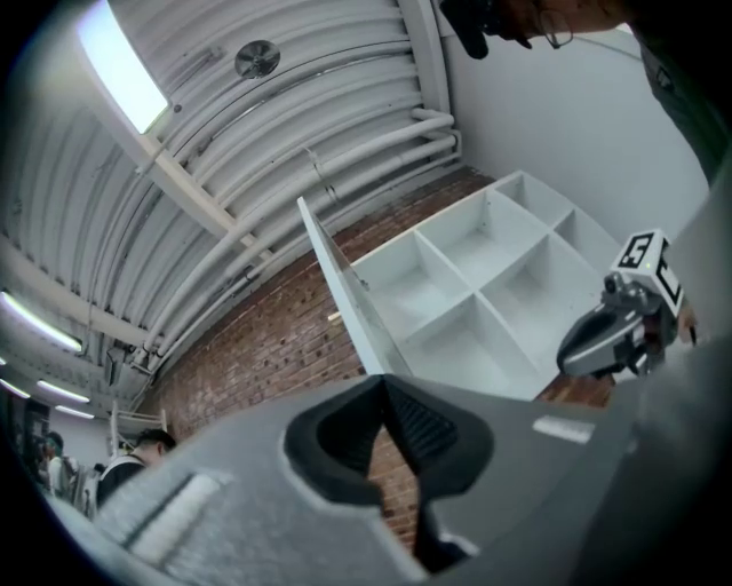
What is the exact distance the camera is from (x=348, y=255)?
1.10 meters

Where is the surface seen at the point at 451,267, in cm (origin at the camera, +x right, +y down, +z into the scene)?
(24.3, -6.9, 50.2)

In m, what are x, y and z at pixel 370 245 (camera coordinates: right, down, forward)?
(-0.012, -0.283, 1.083)

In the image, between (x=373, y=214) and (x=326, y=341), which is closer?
(x=326, y=341)

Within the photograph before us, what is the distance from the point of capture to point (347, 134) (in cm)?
103.0

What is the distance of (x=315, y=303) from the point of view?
1.01 meters

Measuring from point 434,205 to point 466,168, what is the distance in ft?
1.99

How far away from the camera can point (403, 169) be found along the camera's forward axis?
1.09 m

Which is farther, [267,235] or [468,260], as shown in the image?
[267,235]

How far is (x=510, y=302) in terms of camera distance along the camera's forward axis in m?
0.61

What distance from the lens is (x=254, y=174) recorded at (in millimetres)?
954

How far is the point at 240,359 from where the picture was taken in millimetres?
1001

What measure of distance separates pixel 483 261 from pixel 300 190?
1043 mm

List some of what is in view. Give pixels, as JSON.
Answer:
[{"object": "door", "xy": [342, 298]}]

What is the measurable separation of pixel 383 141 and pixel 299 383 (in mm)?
1448

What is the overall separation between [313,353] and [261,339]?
0.46m

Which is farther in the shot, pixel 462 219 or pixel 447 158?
pixel 447 158

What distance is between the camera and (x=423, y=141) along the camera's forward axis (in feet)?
3.80
